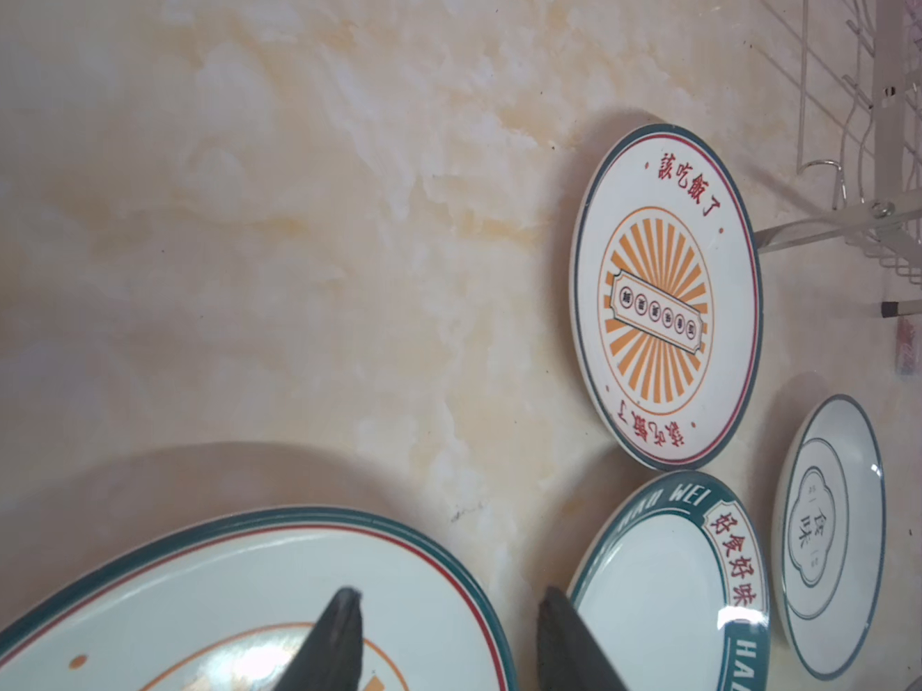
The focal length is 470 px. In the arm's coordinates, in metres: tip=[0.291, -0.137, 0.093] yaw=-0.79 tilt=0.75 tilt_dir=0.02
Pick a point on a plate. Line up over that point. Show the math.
Plate: pixel (666, 276)
Where the gripper would land: (330, 530)
Offset right in the picture: about 0.205 m
Offset up in the picture: about 0.099 m
Picture right, in the arm's axes = (cos(yaw), sin(yaw)) = (cos(-0.79), sin(-0.79)) = (0.704, -0.710)
Picture up, in the arm's axes = (-sin(yaw), cos(yaw)) = (0.710, 0.704)
Move = offset right * picture right + offset up * picture up = 0.205 * (0.704, -0.710) + 0.099 * (0.710, 0.704) = (0.215, -0.076) m
New position = tip + move = (0.291, -0.137) + (0.215, -0.076) = (0.506, -0.213) m
Length of the move = sqrt(0.215^2 + (-0.076)^2) = 0.228 m
Lined up before moving (within 0.02 m)? 0.228 >= 0.02, so no
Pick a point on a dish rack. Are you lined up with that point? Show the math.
Dish rack: pixel (898, 47)
Where the gripper would land: (330, 530)
Offset right in the picture: about 0.305 m
Offset up in the picture: about 0.220 m
Picture right, in the arm's axes = (cos(yaw), sin(yaw)) = (cos(-0.79), sin(-0.79)) = (0.704, -0.710)
Picture up, in the arm's axes = (-sin(yaw), cos(yaw)) = (0.710, 0.704)
Move = offset right * picture right + offset up * picture up = 0.305 * (0.704, -0.710) + 0.220 * (0.710, 0.704) = (0.371, -0.062) m
New position = tip + move = (0.291, -0.137) + (0.371, -0.062) = (0.662, -0.199) m
Length of the move = sqrt(0.371^2 + (-0.062)^2) = 0.376 m
Lined up (within 0.02 m)? 0.376 >= 0.02, so no
